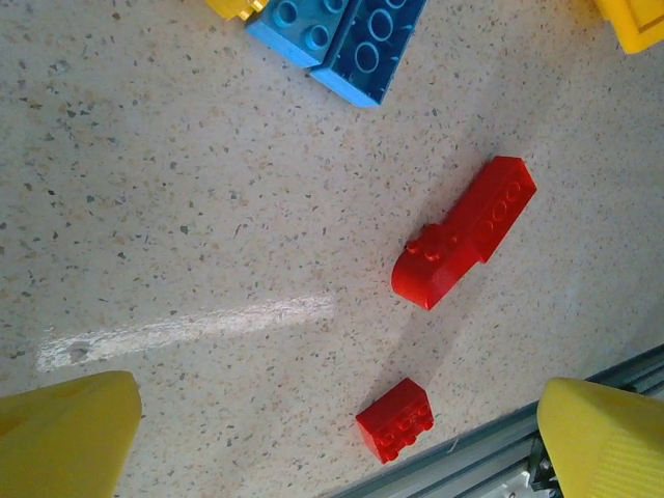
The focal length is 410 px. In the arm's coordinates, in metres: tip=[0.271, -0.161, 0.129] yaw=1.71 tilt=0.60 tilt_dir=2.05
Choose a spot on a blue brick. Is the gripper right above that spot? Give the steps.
Blue brick: pixel (375, 31)
Going straight down, the gripper lands at: (202, 261)
Error right in the image ≈ 0.080 m
Error up in the image ≈ 0.102 m
Image right, in the arm's axes = (cos(yaw), sin(yaw)) = (cos(1.71), sin(1.71)) = (-0.139, 0.990)
Image up, in the arm's axes = (-sin(yaw), cos(yaw)) = (-0.990, -0.139)
Move = error right × image right + error up × image up = 0.080 × (-0.139, 0.990) + 0.102 × (-0.990, -0.139) = (-0.112, 0.065) m
Goal = tip + move = (0.271, -0.161) + (-0.112, 0.065) = (0.159, -0.096) m
Distance to move = √((-0.112)² + 0.065²) = 0.129 m
Lined up (within 0.02 m)? 0.129 ≥ 0.02, so no
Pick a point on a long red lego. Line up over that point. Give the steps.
Long red lego: pixel (437, 259)
Going straight down, the gripper lands at: (202, 261)
Error right in the image ≈ 0.125 m
Error up in the image ≈ -0.013 m
Image right, in the arm's axes = (cos(yaw), sin(yaw)) = (cos(1.71), sin(1.71)) = (-0.139, 0.990)
Image up, in the arm's axes = (-sin(yaw), cos(yaw)) = (-0.990, -0.139)
Move = error right × image right + error up × image up = 0.125 × (-0.139, 0.990) + (-0.013) × (-0.990, -0.139) = (-0.005, 0.126) m
Goal = tip + move = (0.271, -0.161) + (-0.005, 0.126) = (0.266, -0.035) m
Distance to move = √((-0.005)² + 0.126²) = 0.126 m
Already lined up (within 0.02 m)? 0.126 ≥ 0.02, so no
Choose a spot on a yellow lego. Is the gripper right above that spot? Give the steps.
Yellow lego: pixel (637, 20)
Going straight down, the gripper lands at: (202, 261)
Error right in the image ≈ 0.275 m
Error up in the image ≈ 0.127 m
Image right, in the arm's axes = (cos(yaw), sin(yaw)) = (cos(1.71), sin(1.71)) = (-0.139, 0.990)
Image up, in the arm's axes = (-sin(yaw), cos(yaw)) = (-0.990, -0.139)
Move = error right × image right + error up × image up = 0.275 × (-0.139, 0.990) + 0.127 × (-0.990, -0.139) = (-0.164, 0.255) m
Goal = tip + move = (0.271, -0.161) + (-0.164, 0.255) = (0.107, 0.094) m
Distance to move = √((-0.164)² + 0.255²) = 0.303 m
Lined up (within 0.02 m)? 0.303 ≥ 0.02, so no
